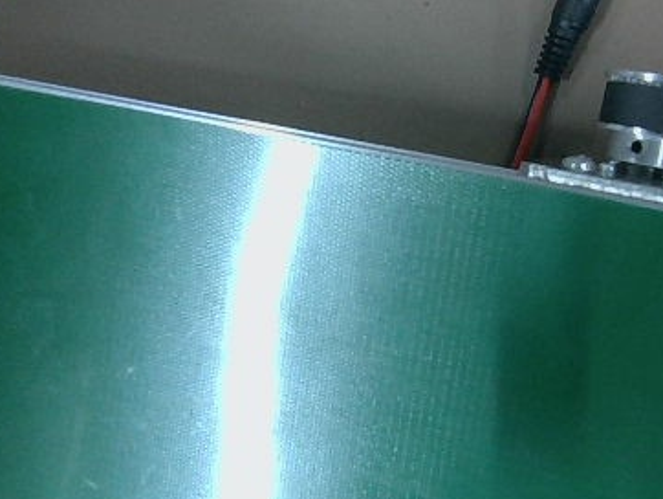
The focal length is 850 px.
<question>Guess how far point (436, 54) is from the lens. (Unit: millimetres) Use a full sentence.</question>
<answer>Looking through the camera, point (436, 54) is about 251 millimetres away.</answer>
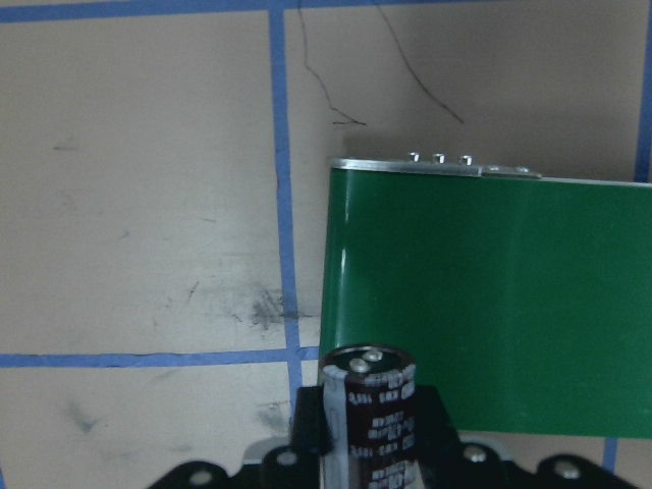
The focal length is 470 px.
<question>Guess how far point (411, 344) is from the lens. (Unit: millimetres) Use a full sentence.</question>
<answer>Looking through the camera, point (411, 344) is about 267 millimetres away.</answer>
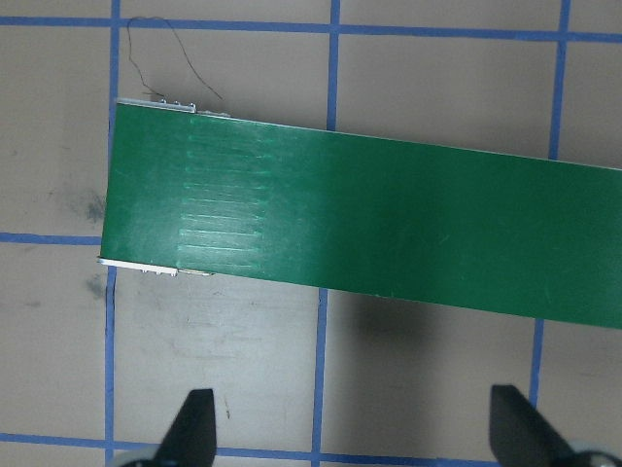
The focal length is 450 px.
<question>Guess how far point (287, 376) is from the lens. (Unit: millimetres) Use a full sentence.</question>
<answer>Looking through the camera, point (287, 376) is about 511 millimetres away.</answer>
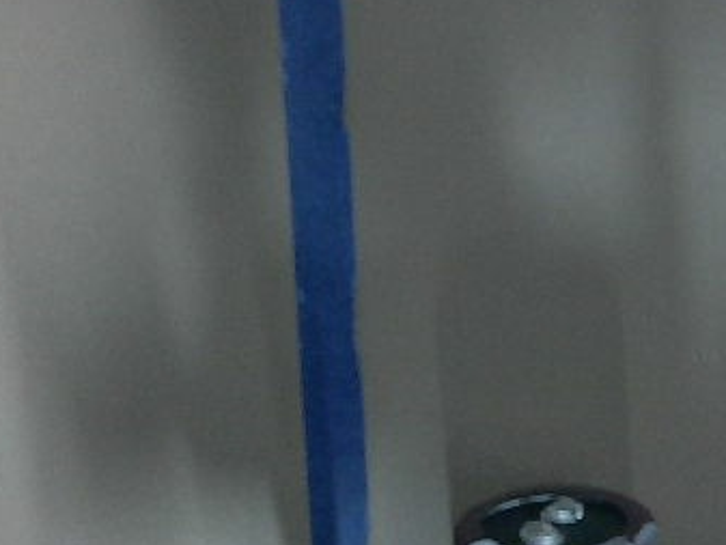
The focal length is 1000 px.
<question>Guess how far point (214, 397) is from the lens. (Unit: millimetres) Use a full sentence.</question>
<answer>Looking through the camera, point (214, 397) is about 166 millimetres away.</answer>
